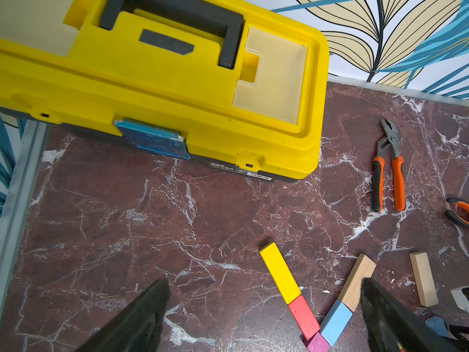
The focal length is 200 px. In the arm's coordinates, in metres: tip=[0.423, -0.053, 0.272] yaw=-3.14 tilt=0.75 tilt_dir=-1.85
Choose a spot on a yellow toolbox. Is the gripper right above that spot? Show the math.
Yellow toolbox: at (165, 76)
Going straight down, the gripper lands at: (226, 245)
Offset right in the picture: about -0.076 m
Offset up in the picture: about 0.154 m
Picture right, in the arm's axes = (cos(yaw), sin(yaw)) = (cos(-3.14), sin(-3.14)) = (-1.000, -0.002)
Picture up, in the arm's axes = (-sin(yaw), cos(yaw)) = (0.002, -1.000)
Move = offset right * picture right + offset up * picture up = -0.076 * (-1.000, -0.002) + 0.154 * (0.002, -1.000) = (0.076, -0.154) m
New position = tip + move = (0.423, -0.053) + (0.076, -0.154) = (0.499, -0.207) m
Distance to move = sqrt(0.076^2 + (-0.154)^2) = 0.172 m
Lined up (within 0.02 m)? 0.172 >= 0.02, so no
